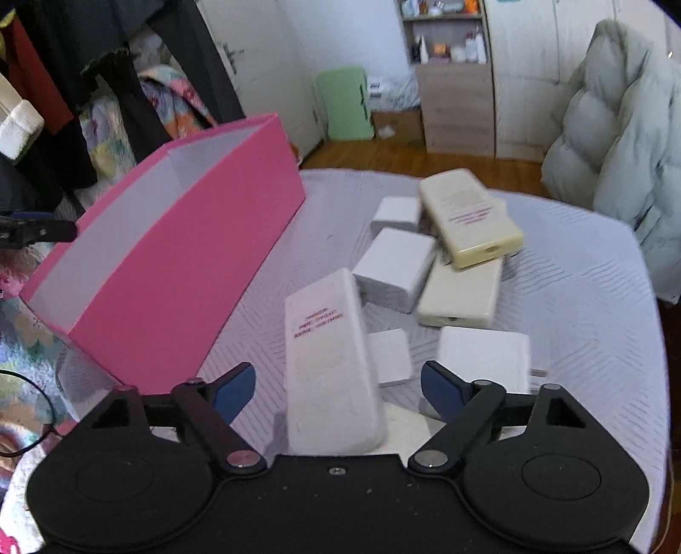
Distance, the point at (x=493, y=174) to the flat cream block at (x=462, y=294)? Close to 1.718 m.
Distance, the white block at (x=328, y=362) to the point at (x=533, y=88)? Close to 1.892 m.
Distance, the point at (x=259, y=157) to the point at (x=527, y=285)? Close to 0.256 m.
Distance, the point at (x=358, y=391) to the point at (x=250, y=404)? Close to 0.087 m.
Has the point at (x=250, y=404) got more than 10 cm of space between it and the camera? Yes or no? Yes
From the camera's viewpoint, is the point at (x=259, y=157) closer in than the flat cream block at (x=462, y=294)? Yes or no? No
